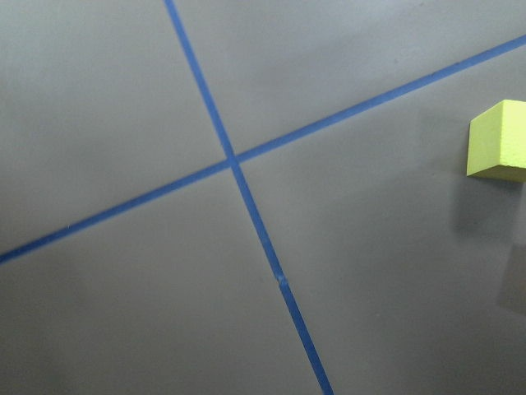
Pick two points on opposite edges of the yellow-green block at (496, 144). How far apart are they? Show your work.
Physical size ≈ 7.5 cm
Edge pixels: (496, 104), (496, 178)
Size in the image = 178 − 104 = 74 px
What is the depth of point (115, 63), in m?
0.428
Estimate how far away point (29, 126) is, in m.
0.423
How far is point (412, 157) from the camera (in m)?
0.404
